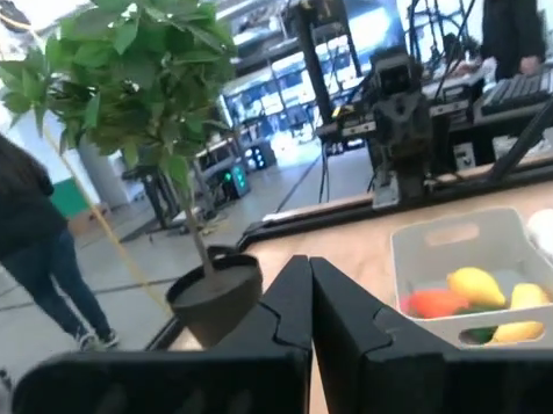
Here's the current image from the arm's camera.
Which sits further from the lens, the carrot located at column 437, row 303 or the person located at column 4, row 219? The person
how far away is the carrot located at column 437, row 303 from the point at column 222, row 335 Approximately 23.2 cm
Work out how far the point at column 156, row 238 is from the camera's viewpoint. Approximately 464.2 cm
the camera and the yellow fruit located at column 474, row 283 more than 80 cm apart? No
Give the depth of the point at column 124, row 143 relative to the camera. Approximately 40.6 cm
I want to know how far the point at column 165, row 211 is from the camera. Approximately 474.9 cm
